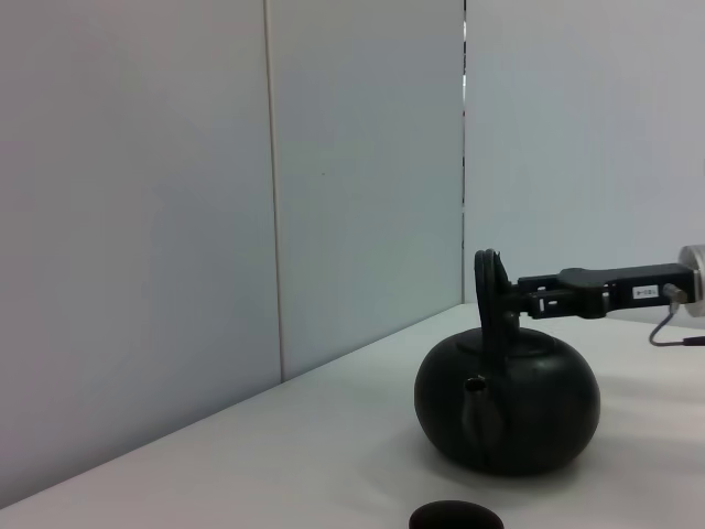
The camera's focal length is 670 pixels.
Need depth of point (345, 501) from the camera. 451 millimetres.
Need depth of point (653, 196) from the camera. 847 millimetres.
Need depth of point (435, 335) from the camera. 840 millimetres.
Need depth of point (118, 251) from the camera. 524 millimetres.
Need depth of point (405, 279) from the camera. 876 millimetres.
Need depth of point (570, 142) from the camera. 894 millimetres.
